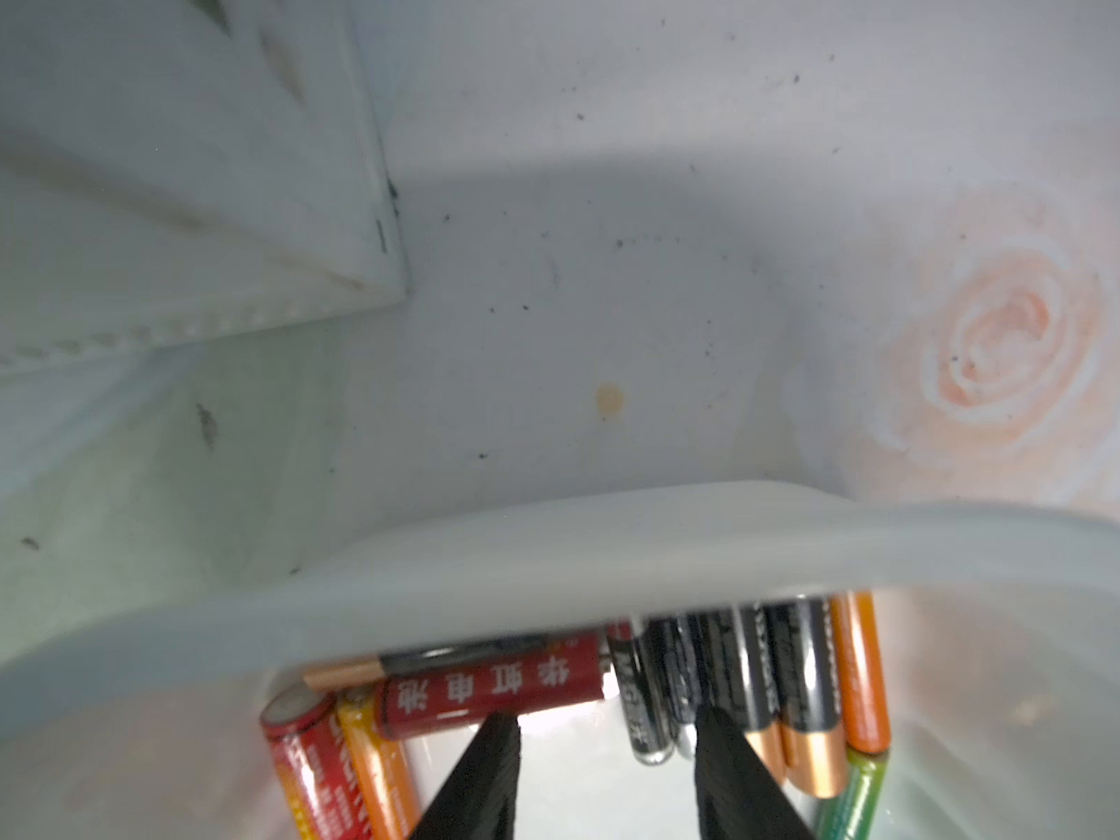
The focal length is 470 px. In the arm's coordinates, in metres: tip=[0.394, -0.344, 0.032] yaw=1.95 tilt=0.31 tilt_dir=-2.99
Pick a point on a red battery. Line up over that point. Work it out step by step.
Red battery: at (488, 691)
Going straight down, the gripper lands at: (606, 696)
Offset right in the picture: about -0.025 m
Offset up in the picture: about 0.002 m
Picture right, in the arm's axes = (cos(yaw), sin(yaw)) = (cos(1.95), sin(1.95)) = (-0.370, 0.929)
Picture up, in the arm's axes = (-sin(yaw), cos(yaw)) = (-0.929, -0.370)
Move = offset right * picture right + offset up * picture up = -0.025 * (-0.370, 0.929) + 0.002 * (-0.929, -0.370) = (0.007, -0.024) m
Goal = tip + move = (0.394, -0.344) + (0.007, -0.024) = (0.401, -0.368) m
Distance to move = sqrt(0.007^2 + (-0.024)^2) = 0.025 m
Already lined up (within 0.02 m)? 0.025 >= 0.02, so no
